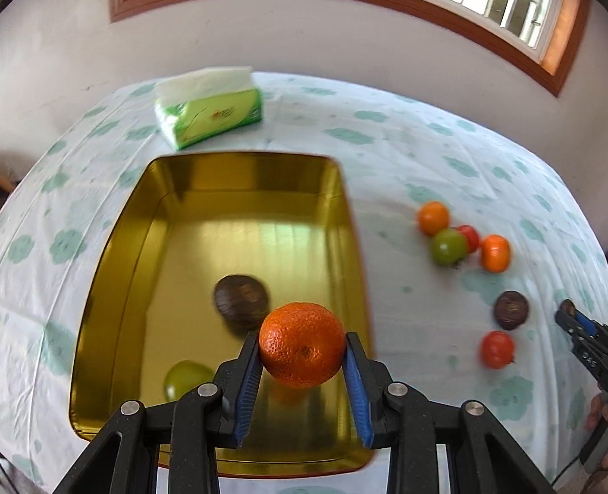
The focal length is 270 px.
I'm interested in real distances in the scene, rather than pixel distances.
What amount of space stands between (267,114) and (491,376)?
43.3cm

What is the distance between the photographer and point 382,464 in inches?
5.02

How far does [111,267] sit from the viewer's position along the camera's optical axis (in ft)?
0.509

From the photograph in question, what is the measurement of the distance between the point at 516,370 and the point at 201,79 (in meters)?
0.476

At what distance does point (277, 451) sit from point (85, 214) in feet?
0.997

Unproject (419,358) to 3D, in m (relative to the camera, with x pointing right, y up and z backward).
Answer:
(0.089, -0.084, -0.177)

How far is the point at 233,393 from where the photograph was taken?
70 millimetres

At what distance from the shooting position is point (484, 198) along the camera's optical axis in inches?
12.49

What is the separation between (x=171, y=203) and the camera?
0.789 ft

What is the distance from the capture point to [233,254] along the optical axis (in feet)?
0.702

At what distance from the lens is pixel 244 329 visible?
0.178 m

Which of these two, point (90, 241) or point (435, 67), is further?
point (435, 67)

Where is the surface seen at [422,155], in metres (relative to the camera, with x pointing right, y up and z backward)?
(0.176, 0.140, -0.353)

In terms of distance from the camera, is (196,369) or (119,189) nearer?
(196,369)

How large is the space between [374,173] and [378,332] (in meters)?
0.193

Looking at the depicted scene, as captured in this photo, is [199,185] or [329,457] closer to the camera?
[329,457]

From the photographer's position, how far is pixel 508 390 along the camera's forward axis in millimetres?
160

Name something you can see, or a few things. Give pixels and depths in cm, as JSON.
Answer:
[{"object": "green fruit", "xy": [186, 378], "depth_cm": 12.4}, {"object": "dark wrinkled fruit", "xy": [241, 300], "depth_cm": 16.3}, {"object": "gold tin", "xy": [115, 254], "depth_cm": 16.1}, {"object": "orange", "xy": [302, 344], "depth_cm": 9.6}, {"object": "red tomato", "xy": [497, 349], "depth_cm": 16.2}]
